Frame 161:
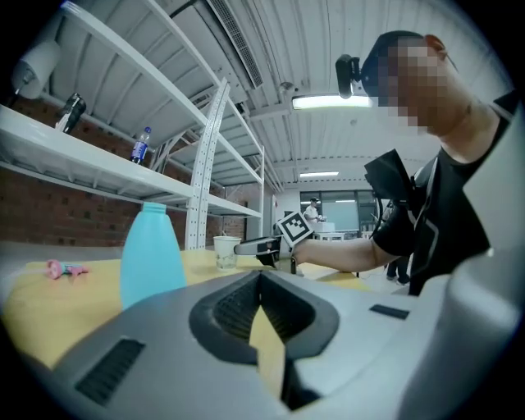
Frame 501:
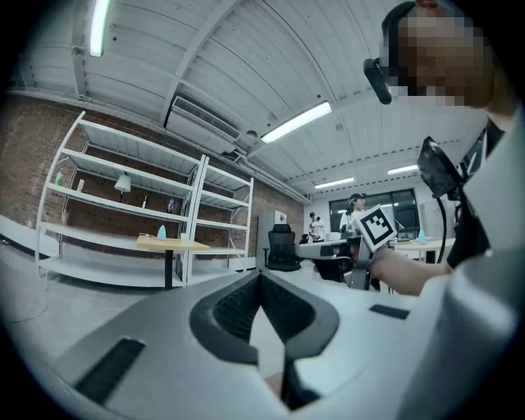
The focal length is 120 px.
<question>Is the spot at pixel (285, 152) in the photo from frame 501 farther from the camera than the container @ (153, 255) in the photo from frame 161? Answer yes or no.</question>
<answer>Yes.</answer>
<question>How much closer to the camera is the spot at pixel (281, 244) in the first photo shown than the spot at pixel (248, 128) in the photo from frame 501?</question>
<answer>1.92 metres.</answer>
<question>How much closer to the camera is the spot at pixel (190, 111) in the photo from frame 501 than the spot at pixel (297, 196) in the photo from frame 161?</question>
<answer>3.78 metres.</answer>
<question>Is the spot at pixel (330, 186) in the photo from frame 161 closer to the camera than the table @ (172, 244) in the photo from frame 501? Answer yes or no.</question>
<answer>No.</answer>
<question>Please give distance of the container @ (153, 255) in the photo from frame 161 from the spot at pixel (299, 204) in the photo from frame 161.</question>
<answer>About 5.41 metres.</answer>
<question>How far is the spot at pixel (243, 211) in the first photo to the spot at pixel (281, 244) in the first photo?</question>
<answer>About 0.79 metres.</answer>
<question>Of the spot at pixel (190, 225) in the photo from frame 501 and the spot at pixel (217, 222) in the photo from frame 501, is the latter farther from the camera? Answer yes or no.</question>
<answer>Yes.</answer>
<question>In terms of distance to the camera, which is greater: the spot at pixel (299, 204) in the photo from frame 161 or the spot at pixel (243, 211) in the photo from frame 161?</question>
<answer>The spot at pixel (299, 204) in the photo from frame 161.</answer>
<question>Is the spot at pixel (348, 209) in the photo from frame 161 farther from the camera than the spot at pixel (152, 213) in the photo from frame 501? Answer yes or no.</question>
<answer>Yes.</answer>
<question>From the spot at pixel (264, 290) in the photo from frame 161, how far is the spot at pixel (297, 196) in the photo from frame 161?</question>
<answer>About 5.39 metres.</answer>
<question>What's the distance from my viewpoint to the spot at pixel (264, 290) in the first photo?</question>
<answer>About 0.10 metres.</answer>
